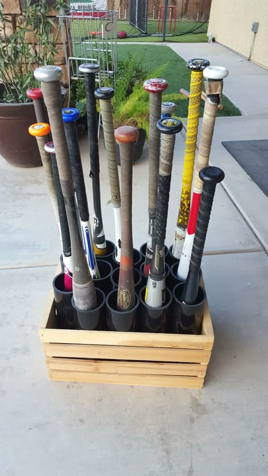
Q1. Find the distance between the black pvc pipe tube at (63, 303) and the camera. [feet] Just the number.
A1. 4.6

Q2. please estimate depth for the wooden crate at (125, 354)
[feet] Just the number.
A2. 4.5

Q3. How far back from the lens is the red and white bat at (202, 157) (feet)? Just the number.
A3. 4.0

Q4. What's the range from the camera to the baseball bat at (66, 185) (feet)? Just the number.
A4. 3.7

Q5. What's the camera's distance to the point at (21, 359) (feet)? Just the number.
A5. 5.1

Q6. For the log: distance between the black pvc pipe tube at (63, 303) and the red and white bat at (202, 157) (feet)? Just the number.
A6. 1.9

